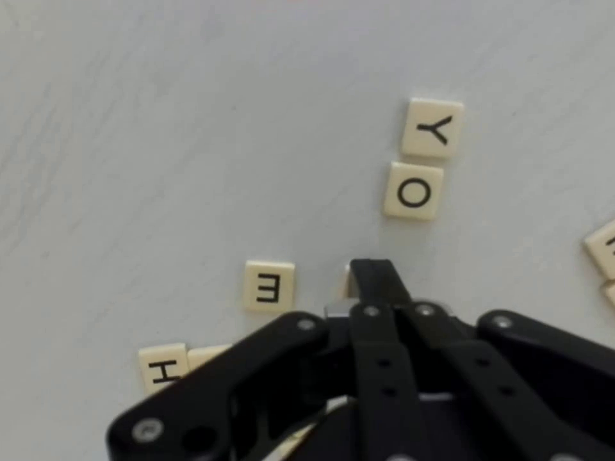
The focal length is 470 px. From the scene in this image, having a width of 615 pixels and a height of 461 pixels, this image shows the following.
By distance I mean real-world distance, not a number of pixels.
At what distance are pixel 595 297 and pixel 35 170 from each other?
0.211 metres

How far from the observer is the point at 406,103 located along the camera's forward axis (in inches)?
6.35

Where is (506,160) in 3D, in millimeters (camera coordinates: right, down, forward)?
(69, -24, 167)

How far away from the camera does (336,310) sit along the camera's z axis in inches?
5.59

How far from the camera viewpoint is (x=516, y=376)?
0.312 feet

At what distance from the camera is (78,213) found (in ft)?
0.551

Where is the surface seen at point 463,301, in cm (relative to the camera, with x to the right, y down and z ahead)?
(5.9, 2.7, 18.0)

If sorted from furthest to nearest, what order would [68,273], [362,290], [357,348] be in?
[68,273] → [362,290] → [357,348]

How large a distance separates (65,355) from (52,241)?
0.154 ft

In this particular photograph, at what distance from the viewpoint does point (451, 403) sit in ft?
0.316

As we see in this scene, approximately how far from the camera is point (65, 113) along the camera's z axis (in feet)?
0.523

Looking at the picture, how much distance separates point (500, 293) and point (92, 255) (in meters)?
0.153

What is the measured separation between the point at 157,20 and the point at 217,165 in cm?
5.1

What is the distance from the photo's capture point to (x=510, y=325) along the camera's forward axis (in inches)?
4.73

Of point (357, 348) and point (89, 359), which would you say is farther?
point (89, 359)

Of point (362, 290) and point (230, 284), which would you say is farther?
point (230, 284)

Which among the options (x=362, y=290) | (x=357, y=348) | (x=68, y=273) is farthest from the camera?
(x=68, y=273)

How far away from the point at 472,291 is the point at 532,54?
84 mm

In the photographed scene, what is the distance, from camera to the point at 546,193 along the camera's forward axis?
0.559 ft

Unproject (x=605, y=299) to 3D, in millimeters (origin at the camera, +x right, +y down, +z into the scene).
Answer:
(112, 26, 181)

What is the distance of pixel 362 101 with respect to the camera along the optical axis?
0.527ft

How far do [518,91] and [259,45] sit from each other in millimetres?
88

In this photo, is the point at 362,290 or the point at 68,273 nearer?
the point at 362,290
